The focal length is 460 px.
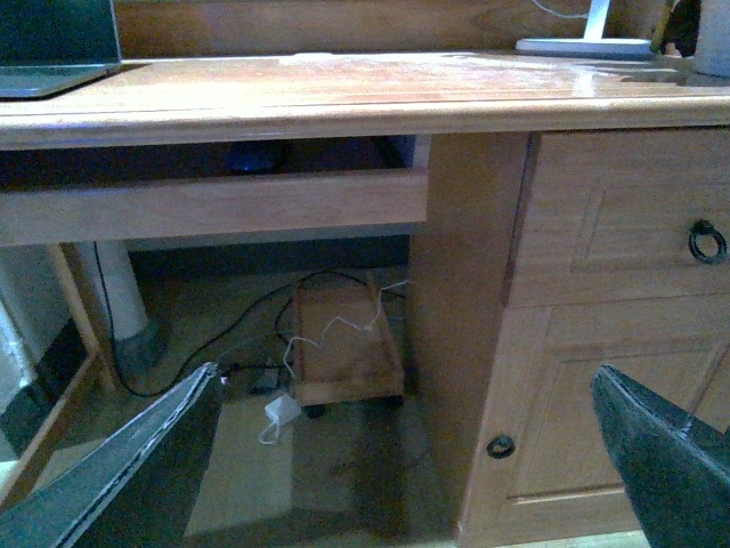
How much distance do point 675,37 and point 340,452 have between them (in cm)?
89.7

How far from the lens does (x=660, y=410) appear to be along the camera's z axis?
0.082 m

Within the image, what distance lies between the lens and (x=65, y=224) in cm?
39.3

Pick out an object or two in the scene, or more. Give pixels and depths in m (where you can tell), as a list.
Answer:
- pull-out tray [216,206]: 0.404 m
- low wooden trolley [343,343]
- drawer cabinet [616,228]: 0.476 m
- mouse [257,156]

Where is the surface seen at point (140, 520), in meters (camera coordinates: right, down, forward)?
(-0.036, 0.038, 0.072)

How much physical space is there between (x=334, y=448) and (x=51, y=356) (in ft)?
2.062

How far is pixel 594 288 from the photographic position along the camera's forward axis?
20.30 inches

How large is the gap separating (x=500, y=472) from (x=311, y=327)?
0.558m

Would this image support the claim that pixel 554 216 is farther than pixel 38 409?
No

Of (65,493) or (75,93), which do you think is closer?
(65,493)

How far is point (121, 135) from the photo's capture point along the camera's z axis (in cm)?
35.8

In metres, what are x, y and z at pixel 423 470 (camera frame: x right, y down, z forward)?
(0.115, 0.376, 0.890)

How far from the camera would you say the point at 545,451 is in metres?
0.670

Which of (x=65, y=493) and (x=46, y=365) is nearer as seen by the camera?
(x=65, y=493)

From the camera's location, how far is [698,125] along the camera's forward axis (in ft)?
1.381

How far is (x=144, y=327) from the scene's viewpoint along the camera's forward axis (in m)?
1.073

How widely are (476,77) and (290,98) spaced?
0.785 feet

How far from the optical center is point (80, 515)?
0.197 ft
